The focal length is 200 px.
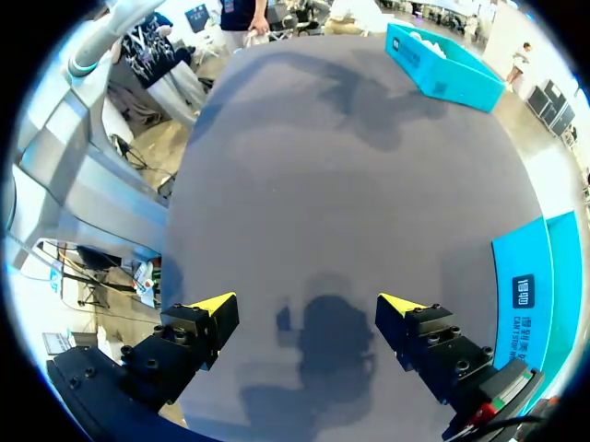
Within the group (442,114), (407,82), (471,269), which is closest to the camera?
(471,269)

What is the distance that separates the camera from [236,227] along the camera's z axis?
307 millimetres

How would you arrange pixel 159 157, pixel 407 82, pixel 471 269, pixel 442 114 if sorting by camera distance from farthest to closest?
pixel 159 157 > pixel 407 82 > pixel 442 114 > pixel 471 269

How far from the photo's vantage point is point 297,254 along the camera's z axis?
283 millimetres

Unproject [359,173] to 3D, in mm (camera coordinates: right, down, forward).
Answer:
(88, -90, 312)

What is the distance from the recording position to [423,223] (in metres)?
0.27

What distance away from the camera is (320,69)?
438 mm

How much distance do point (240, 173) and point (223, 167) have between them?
48 millimetres

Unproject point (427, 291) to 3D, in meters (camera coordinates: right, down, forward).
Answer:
(0.180, 0.098, 0.241)

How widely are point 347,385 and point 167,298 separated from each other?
348 mm

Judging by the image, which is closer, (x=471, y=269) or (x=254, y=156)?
(x=471, y=269)

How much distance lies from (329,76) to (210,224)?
0.48 m

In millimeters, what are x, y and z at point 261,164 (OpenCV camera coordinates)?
(-86, -116, 341)

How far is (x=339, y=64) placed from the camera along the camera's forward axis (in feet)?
1.45

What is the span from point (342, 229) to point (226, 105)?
461mm

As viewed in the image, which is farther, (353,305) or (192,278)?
(192,278)

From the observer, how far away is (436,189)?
0.29 meters

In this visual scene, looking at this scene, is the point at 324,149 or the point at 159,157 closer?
the point at 324,149

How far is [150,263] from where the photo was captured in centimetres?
73.4

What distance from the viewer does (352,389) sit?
208 mm

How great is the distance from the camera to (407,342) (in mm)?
65

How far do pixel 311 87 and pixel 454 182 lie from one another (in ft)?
1.32

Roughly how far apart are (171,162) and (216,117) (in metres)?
1.52
